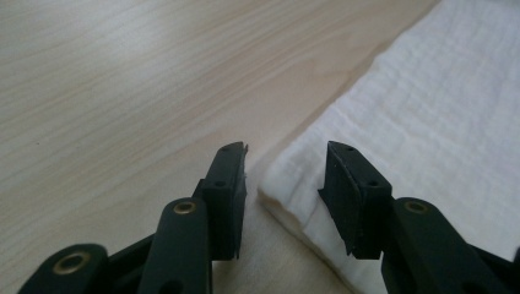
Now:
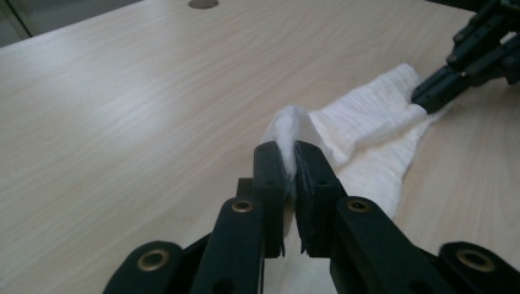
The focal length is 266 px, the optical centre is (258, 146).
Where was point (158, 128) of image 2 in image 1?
[197, 21]
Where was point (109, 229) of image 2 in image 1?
[133, 148]
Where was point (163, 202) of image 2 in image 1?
[209, 121]
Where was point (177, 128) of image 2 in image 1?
[223, 24]
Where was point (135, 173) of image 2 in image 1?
[167, 76]
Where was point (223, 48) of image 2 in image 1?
out of view
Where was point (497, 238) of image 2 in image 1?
out of view
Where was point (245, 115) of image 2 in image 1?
[316, 22]
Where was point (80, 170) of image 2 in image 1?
[88, 63]
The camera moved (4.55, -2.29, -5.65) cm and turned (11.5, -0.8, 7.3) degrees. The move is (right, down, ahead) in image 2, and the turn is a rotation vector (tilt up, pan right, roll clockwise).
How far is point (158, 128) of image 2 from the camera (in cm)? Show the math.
Match in image 1: (197, 21)
Lens distortion: small
Corrected for the turn = (197, 21) rotated by (-11.5, 0.8, -7.3) degrees = (194, 89)
Parallax in y = 89 - 128 = -39 px
Pixels from centre = 89 - 146 = -57 px
Depth = (focal length × move down - pixels from centre × move ahead) / parallax = (266 × (-2.29) - (-57) × (-5.65)) / (-39) = (-609.14 - 322.05) / (-39) = -931.19 / (-39) = 23.9 cm
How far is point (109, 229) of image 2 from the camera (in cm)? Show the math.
Match in image 1: (133, 148)
Lens distortion: small
Corrected for the turn = (133, 148) rotated by (-11.5, 0.8, -7.3) degrees = (139, 218)
Parallax in x = 139 - 109 = 30 px
Pixels from centre = 139 - 258 = -119 px
Depth = (focal length × move right - pixels from centre × move ahead) / parallax = (266 × 4.55 - (-119) × (-5.65)) / 30 = (1210.3 - 672.35) / 30 = 537.95 / 30 = 17.9 cm
